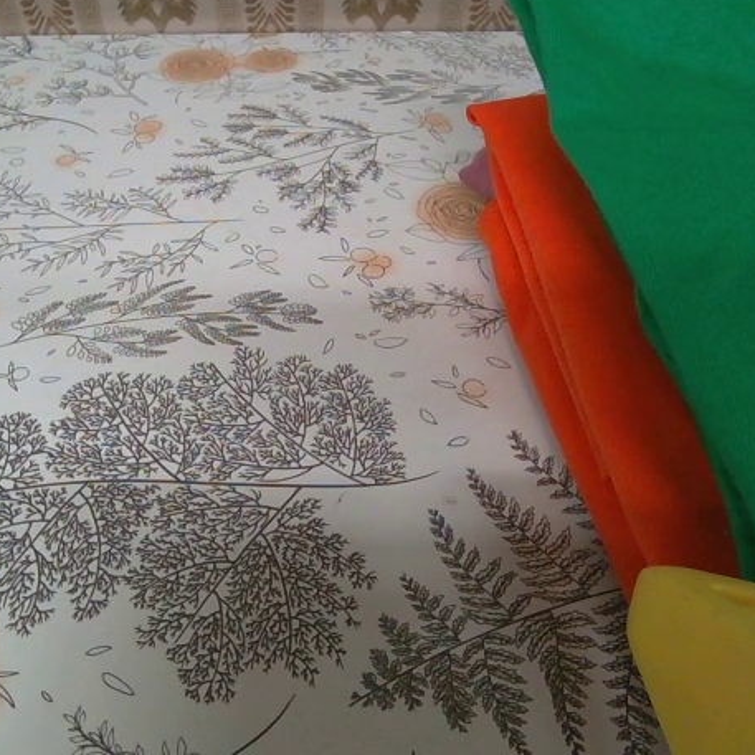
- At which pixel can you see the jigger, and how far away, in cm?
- I can't see the jigger here.
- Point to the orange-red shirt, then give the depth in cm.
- 579,342, 15.7 centimetres
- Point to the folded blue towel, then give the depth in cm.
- The camera can't see the folded blue towel from here.
